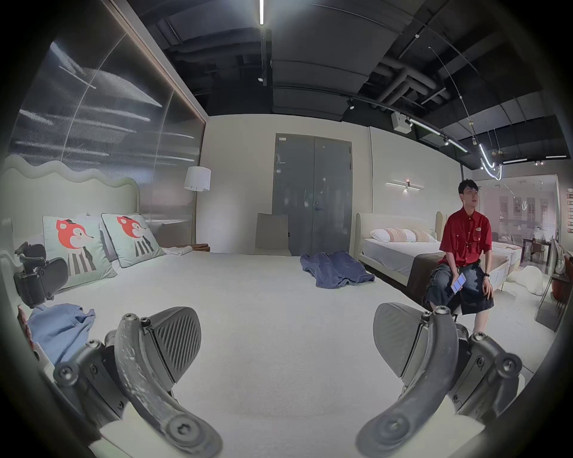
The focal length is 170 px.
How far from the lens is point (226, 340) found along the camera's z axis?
34.6cm

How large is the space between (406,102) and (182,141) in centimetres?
471.7

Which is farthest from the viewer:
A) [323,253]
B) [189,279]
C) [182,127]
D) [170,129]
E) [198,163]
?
[198,163]

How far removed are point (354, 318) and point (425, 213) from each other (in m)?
3.931

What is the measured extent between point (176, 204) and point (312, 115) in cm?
280.3

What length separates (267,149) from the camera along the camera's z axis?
275.4 cm

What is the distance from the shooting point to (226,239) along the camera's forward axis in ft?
9.066

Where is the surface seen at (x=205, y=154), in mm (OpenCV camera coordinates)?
(-1468, -1374, 2676)

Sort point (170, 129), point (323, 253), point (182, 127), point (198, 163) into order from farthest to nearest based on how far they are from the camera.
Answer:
point (198, 163) → point (182, 127) → point (170, 129) → point (323, 253)

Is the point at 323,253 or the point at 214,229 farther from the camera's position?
the point at 214,229

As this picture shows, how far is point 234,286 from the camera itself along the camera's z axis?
679mm

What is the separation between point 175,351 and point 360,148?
11.726 feet

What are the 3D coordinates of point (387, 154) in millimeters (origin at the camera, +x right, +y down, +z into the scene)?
(2067, -1526, 2865)

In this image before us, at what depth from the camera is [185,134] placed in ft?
6.825

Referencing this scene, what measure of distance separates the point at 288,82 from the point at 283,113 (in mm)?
852

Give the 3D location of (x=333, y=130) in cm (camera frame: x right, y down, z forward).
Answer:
(89.3, -189.2, 280.2)

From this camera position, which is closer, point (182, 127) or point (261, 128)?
point (182, 127)

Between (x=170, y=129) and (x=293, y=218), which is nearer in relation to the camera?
(x=170, y=129)

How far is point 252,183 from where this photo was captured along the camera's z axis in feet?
9.088

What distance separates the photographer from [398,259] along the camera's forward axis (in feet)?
5.632

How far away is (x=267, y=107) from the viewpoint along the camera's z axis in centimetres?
268.0

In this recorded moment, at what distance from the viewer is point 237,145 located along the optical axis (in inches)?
106.76

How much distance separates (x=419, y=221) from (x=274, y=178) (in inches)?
118.96
